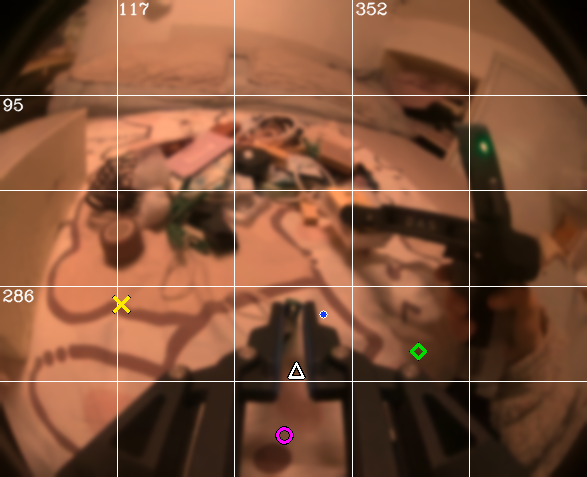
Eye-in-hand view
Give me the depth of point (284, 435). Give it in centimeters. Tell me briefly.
10.6 cm from the camera.
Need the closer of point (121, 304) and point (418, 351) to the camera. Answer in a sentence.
Point (121, 304) is nearer.
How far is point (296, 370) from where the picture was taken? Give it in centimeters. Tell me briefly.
About 13.8 cm.
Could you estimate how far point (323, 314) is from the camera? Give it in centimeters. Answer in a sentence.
It's about 17.4 cm away.
